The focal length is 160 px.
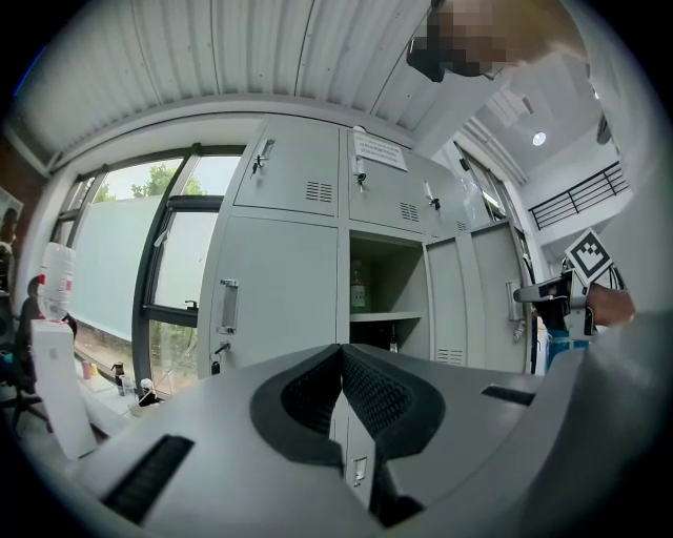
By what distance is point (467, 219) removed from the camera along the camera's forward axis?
57.6cm

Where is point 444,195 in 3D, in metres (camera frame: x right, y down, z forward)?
(0.445, -0.303, 0.557)

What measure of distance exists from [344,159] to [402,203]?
0.232 m

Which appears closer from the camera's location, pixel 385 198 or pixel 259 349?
pixel 259 349

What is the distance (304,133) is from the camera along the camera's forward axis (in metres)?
0.432

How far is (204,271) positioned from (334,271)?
0.282 metres

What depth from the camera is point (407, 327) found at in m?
0.495

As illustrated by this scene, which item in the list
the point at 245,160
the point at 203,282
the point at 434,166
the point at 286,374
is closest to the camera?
the point at 286,374

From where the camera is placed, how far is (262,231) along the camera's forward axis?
32.7 centimetres

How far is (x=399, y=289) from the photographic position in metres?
0.581

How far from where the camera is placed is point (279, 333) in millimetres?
291

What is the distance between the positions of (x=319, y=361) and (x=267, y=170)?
46.0cm

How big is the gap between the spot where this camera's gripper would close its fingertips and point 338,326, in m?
0.228

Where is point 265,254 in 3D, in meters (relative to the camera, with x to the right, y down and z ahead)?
(-0.153, -0.029, 0.318)

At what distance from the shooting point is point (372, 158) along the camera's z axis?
0.481 metres

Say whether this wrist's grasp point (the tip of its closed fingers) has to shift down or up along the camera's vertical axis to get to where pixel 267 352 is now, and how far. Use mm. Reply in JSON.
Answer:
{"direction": "down", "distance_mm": 113}

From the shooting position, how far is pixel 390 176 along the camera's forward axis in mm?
484

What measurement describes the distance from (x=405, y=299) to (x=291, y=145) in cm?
63.9

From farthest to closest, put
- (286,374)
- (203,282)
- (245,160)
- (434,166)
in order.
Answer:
(434,166), (245,160), (203,282), (286,374)

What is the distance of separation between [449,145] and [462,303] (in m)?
2.896

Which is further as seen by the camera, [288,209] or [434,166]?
[434,166]

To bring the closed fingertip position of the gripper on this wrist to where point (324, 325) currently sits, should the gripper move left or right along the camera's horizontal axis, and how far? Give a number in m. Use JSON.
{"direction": "left", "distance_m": 0.036}

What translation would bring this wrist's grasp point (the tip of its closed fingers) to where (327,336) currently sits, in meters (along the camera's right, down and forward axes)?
(-0.030, 0.090, 0.205)

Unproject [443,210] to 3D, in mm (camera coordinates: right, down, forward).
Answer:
(407, -223, 528)

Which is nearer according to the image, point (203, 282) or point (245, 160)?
point (203, 282)

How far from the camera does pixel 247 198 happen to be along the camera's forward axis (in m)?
0.335

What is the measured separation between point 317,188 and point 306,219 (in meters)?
0.100
